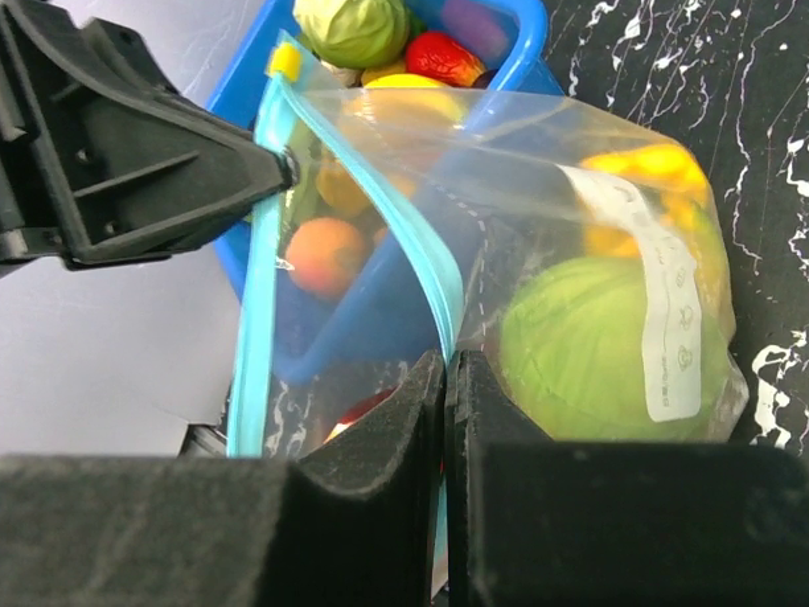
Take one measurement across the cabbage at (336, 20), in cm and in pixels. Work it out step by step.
Real size ≈ 9.6 cm
Opposite edges: (296, 20), (409, 20)
Size in pixels = 409 - 296 = 113 px
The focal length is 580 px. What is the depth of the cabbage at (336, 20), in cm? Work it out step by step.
Depth = focal length × real size / size in pixels = 580 × 9.6 / 113 = 49.3 cm
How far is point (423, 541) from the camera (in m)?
0.097
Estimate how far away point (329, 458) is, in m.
0.082
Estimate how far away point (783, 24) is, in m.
0.377
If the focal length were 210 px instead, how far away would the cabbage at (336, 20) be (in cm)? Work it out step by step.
Depth = focal length × real size / size in pixels = 210 × 9.6 / 113 = 17.8 cm
